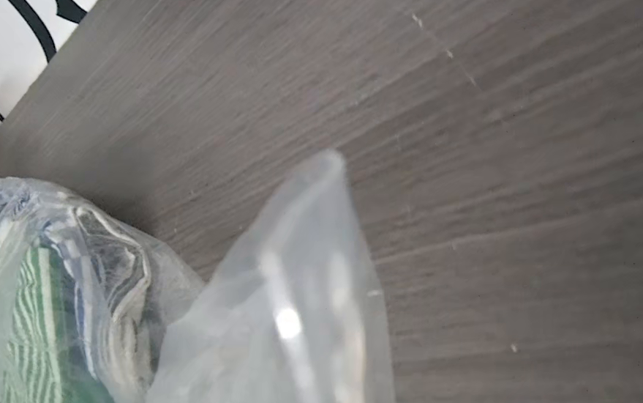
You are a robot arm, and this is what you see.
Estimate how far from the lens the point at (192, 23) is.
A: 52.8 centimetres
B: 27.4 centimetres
B
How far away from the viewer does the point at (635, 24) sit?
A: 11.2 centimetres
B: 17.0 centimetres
A
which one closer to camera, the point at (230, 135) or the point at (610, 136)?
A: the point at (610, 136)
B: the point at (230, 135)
A
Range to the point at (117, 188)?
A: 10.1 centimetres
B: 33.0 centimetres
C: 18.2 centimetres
B
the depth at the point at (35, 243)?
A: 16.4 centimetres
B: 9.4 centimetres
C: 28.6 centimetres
C
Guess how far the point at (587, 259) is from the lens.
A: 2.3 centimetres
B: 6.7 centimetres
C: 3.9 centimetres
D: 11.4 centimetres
D
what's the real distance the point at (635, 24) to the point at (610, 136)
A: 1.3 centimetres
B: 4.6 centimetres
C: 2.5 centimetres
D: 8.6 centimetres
C
